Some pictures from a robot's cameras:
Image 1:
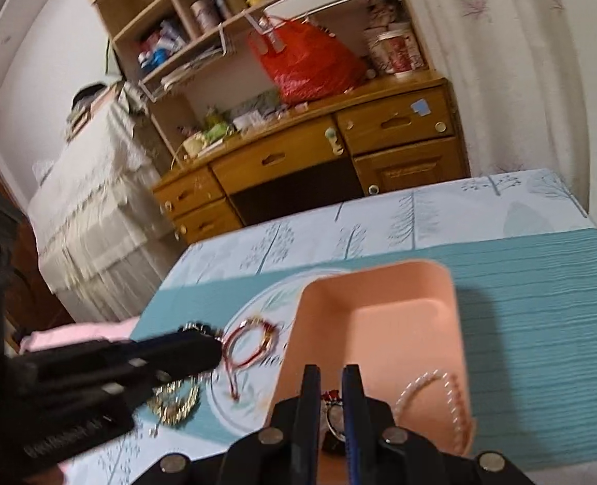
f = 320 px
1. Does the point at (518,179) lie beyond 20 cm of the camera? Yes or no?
yes
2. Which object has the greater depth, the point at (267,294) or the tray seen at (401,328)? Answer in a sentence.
Of the point at (267,294) and the tray seen at (401,328), the one sitting further away is the point at (267,294).
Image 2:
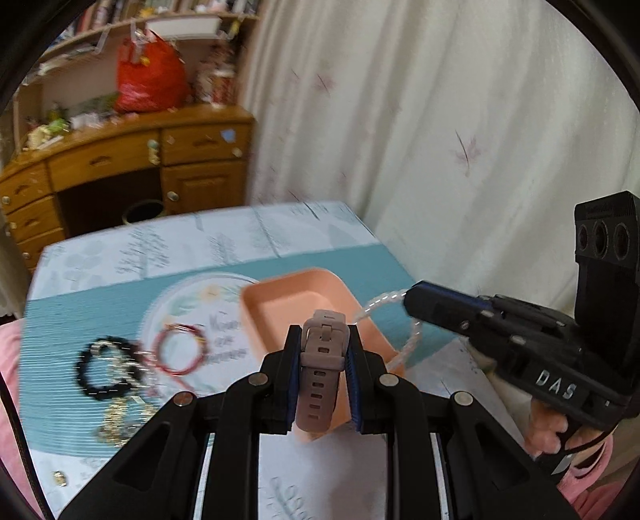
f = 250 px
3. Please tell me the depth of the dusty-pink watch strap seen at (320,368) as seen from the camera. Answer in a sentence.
The estimated depth of the dusty-pink watch strap seen at (320,368) from the camera is 10 cm.
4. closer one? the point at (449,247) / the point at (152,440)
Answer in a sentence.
The nearer to the camera, of the point at (449,247) and the point at (152,440), is the point at (152,440).
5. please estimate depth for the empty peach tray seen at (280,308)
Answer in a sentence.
The range from the camera to the empty peach tray seen at (280,308) is 31 cm.
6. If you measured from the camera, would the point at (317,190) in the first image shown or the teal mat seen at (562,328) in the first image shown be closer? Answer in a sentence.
For the point at (317,190) in the first image shown versus the teal mat seen at (562,328) in the first image shown, closer to the camera is the teal mat seen at (562,328) in the first image shown.
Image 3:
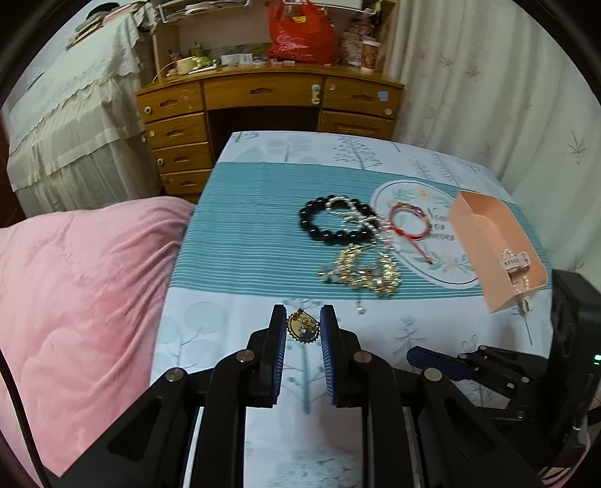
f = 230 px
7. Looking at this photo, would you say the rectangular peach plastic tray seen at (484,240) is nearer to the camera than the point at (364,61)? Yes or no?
yes
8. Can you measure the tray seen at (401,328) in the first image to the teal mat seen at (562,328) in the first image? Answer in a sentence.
Measured in 3D, the distance from the tray seen at (401,328) in the first image to the teal mat seen at (562,328) in the first image is 14 cm.
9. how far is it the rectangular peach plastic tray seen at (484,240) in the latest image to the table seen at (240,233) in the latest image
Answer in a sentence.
The real-world distance between the rectangular peach plastic tray seen at (484,240) in the latest image and the table seen at (240,233) in the latest image is approximately 31 cm.
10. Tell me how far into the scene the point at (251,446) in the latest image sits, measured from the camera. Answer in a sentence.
Looking through the camera, the point at (251,446) in the latest image is about 13 cm away.
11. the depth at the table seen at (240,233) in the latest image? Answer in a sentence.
The distance from the camera to the table seen at (240,233) in the latest image is 26 cm.
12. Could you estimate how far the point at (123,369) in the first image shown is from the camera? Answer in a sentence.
The point at (123,369) in the first image shown lies at roughly 11 cm from the camera.
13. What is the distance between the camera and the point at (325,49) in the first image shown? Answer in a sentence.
The picture puts the point at (325,49) in the first image shown at a depth of 93 cm.
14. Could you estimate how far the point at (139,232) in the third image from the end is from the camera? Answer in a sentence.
The camera is separated from the point at (139,232) in the third image from the end by 130 cm.
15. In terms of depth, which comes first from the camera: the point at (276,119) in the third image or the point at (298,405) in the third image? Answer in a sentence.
Measured from the camera, the closer of the point at (276,119) in the third image and the point at (298,405) in the third image is the point at (298,405) in the third image.
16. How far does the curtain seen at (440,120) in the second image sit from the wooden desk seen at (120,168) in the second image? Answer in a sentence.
The real-world distance between the wooden desk seen at (120,168) in the second image and the curtain seen at (440,120) in the second image is approximately 96 cm.
